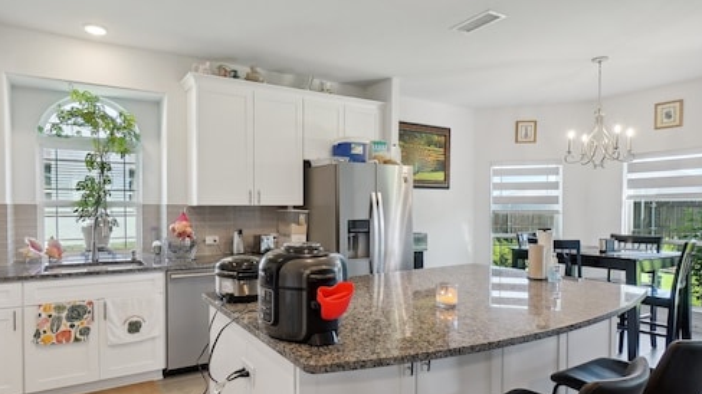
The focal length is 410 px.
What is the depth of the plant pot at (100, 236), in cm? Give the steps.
Opposite edges: (80, 229), (112, 229)
Real span ≈ 27.3 cm
Span in the image = 112 - 80 = 32 px
Distance = focal length · real span / span in the image = 410 · 27.3 / 32 = 349.8 cm
